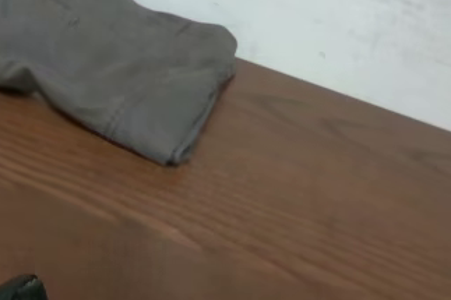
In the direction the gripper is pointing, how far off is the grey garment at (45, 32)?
Around 35.5 centimetres forward.
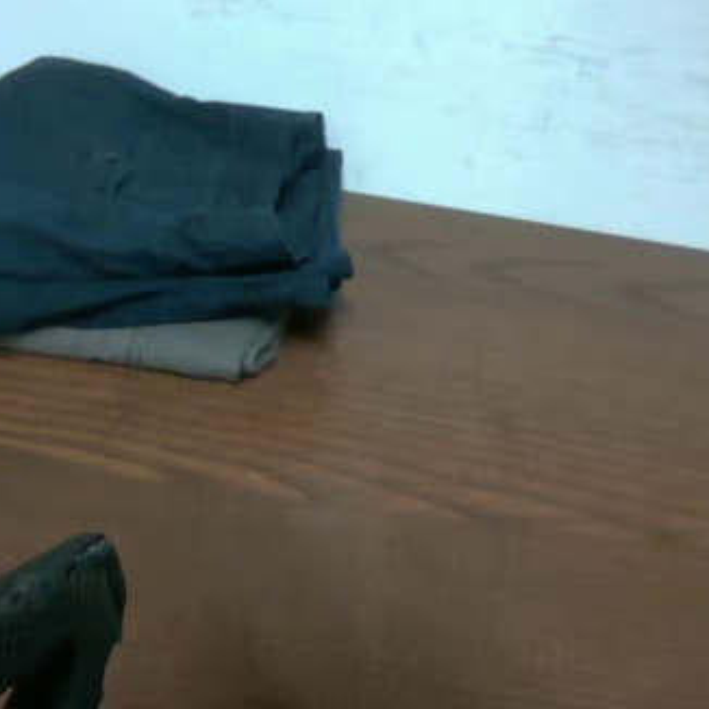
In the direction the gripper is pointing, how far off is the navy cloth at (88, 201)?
Around 31.6 centimetres forward.
